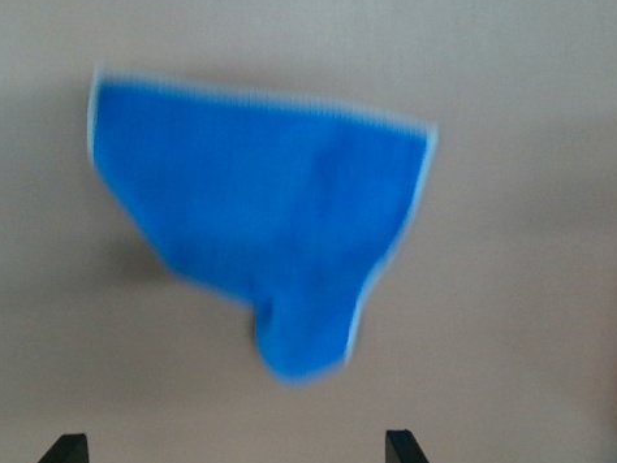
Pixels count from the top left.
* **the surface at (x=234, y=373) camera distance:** 40.5 centimetres
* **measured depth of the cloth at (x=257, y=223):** 36.2 centimetres
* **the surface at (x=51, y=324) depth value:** 38.3 centimetres
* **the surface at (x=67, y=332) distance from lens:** 38.5 centimetres
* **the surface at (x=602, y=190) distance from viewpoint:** 37.1 centimetres
